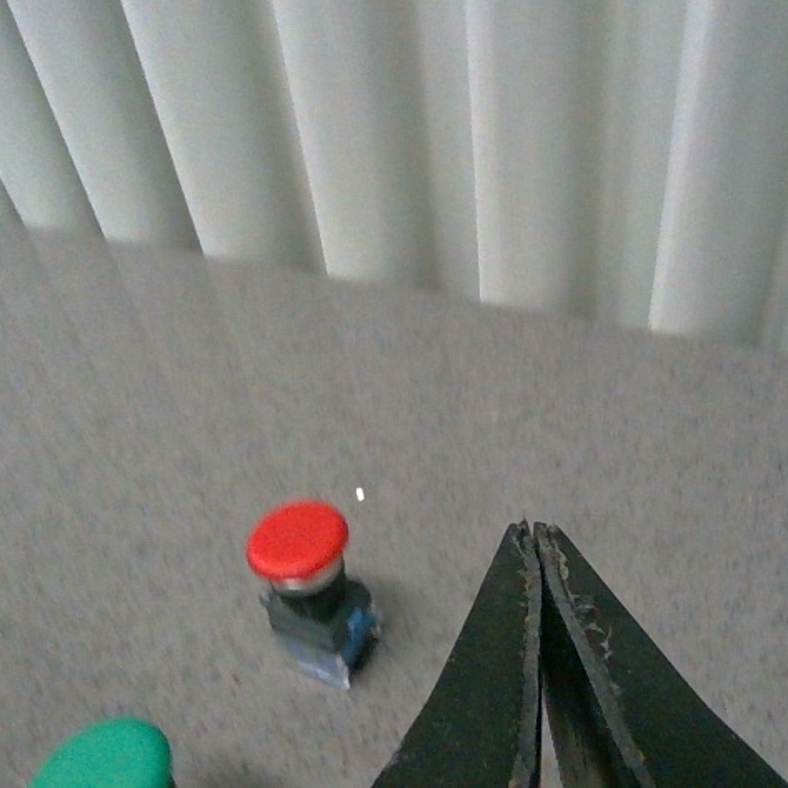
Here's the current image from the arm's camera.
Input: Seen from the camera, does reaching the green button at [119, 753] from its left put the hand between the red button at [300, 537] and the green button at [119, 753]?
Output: No
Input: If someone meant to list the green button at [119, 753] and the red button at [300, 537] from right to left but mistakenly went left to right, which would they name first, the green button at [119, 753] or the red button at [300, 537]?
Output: The green button
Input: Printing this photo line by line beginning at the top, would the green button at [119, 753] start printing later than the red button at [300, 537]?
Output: Yes
